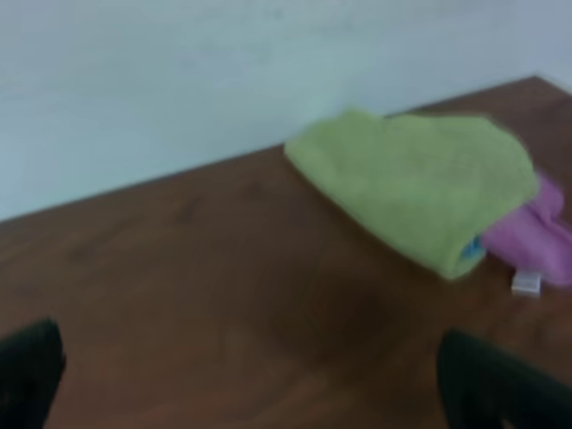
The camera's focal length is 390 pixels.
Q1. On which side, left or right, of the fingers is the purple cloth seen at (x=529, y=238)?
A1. right

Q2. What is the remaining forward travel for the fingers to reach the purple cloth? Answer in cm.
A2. 22.6 cm

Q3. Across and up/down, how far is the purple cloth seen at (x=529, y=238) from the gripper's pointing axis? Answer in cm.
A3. right 24.6 cm and down 8.9 cm

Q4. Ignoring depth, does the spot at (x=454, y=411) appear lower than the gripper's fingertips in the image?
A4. yes

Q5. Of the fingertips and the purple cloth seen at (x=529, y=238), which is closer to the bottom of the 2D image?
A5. the fingertips

